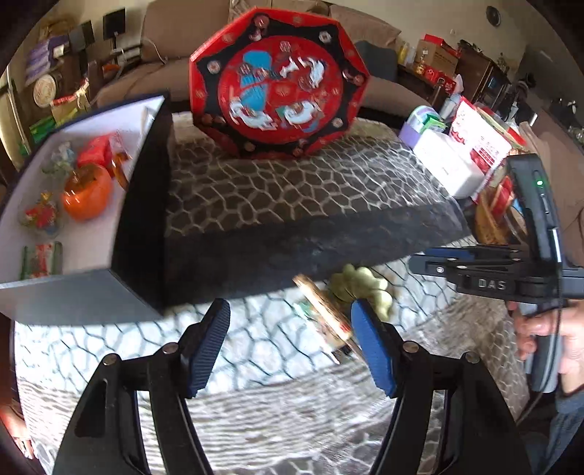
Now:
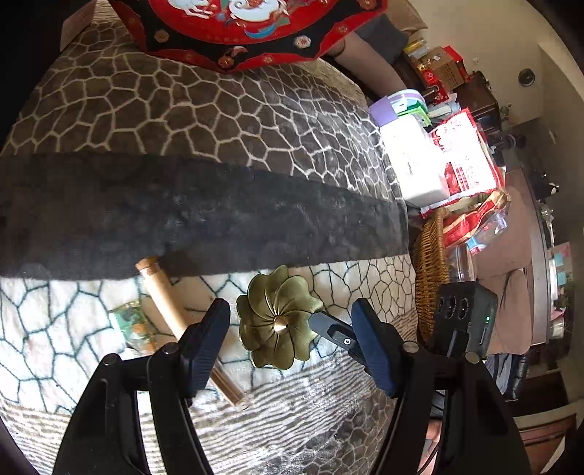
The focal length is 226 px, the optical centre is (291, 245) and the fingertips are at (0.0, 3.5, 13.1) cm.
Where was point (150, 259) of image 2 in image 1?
[300, 276]
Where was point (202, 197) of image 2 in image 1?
[327, 236]
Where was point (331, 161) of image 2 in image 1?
[390, 191]
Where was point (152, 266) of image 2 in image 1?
[303, 279]
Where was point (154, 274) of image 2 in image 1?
[305, 283]
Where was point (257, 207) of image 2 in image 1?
[358, 234]
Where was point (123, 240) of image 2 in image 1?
[291, 268]
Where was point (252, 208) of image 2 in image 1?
[356, 235]
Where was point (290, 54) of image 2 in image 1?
[334, 133]
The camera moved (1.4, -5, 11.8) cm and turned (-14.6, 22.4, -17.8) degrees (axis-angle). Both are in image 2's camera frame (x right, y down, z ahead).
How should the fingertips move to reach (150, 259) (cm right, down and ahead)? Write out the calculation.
Same point in image 1: (300, 276)
Lens distortion: too large to triangulate
Estimated depth ≈ 11.9 cm
Right of the camera ≈ -8.6 cm
Down from the camera ≈ 0.9 cm
Offset = (right, down, depth) − fingertips = (-8.6, 0.9, 11.9) − (0.0, 3.5, 13.1) = (-8.6, -2.6, -1.2) cm
Between the fingers? no
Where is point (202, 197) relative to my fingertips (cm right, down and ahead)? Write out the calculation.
Same point in image 1: (327, 236)
Lens distortion: too large to triangulate
Estimated depth ≈ 15.9 cm
Right of the camera ≈ -6.7 cm
Down from the camera ≈ -3.6 cm
Offset = (right, down, depth) − fingertips = (-6.7, -3.6, 15.9) − (0.0, 3.5, 13.1) = (-6.7, -7.1, 2.8) cm
Between the fingers? no
